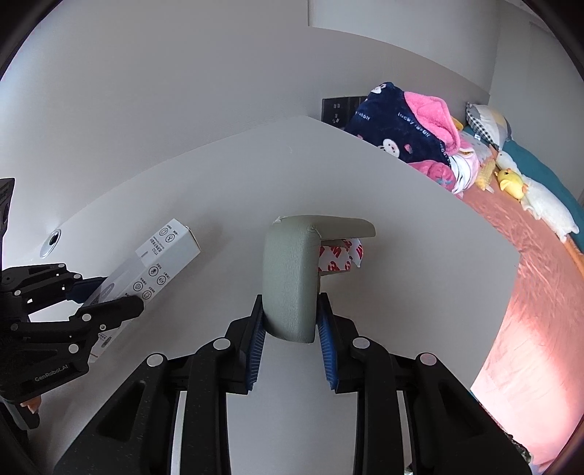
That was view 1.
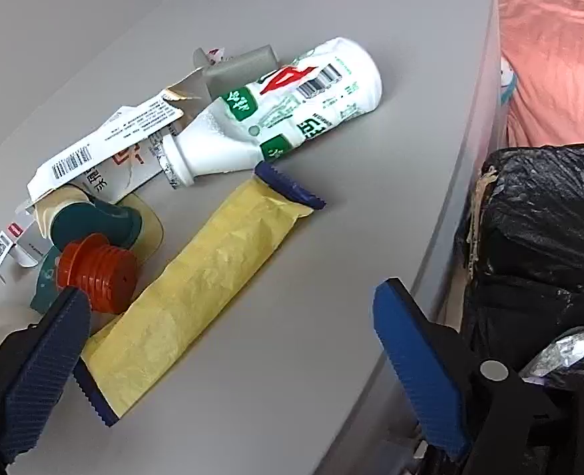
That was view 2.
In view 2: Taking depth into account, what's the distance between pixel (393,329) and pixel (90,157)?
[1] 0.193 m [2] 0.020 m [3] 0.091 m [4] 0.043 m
1
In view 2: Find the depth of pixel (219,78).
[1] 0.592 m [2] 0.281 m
2
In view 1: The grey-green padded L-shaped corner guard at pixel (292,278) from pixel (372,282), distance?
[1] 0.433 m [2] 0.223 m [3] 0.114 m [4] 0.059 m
3
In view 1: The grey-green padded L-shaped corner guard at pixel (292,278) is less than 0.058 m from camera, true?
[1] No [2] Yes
1
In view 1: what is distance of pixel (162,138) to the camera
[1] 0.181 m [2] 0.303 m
2
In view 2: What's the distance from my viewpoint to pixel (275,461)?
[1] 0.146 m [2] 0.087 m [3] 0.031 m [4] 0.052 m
1
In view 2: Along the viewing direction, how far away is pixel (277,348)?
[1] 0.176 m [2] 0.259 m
1
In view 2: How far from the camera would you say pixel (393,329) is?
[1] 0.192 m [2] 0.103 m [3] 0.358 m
2
